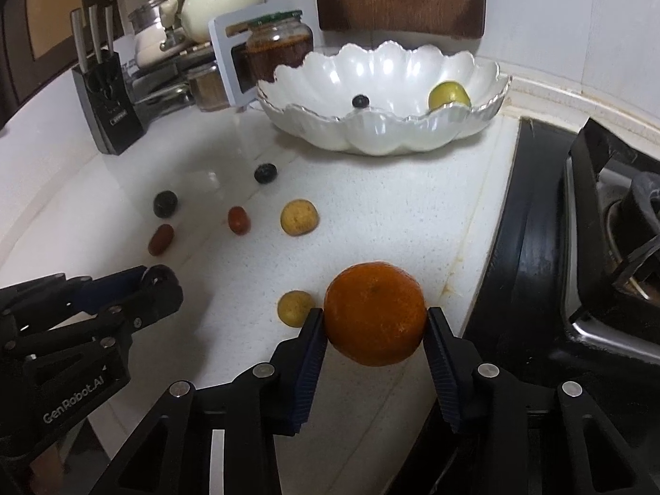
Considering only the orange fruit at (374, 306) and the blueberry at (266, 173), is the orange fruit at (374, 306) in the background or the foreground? the foreground
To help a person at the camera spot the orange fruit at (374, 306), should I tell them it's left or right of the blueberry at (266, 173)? right
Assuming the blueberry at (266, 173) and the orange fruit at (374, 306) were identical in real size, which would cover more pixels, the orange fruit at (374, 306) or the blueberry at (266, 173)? the orange fruit
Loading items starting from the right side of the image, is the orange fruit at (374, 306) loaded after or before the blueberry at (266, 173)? before
